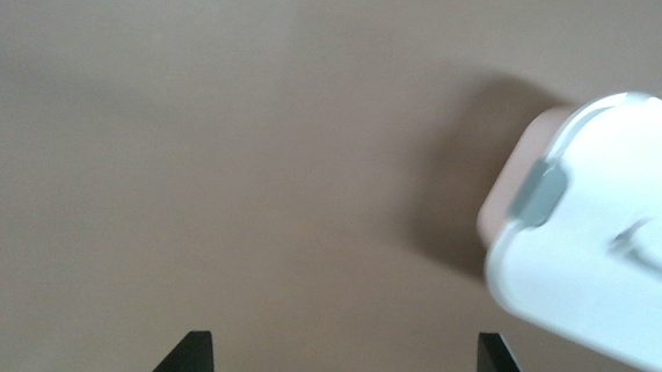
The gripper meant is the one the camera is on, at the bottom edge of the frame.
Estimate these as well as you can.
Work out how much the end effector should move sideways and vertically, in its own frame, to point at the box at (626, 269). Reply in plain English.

Move 22.0 cm to the right and 2.1 cm down.

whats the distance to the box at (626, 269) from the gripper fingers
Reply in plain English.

Something like 30.3 cm.

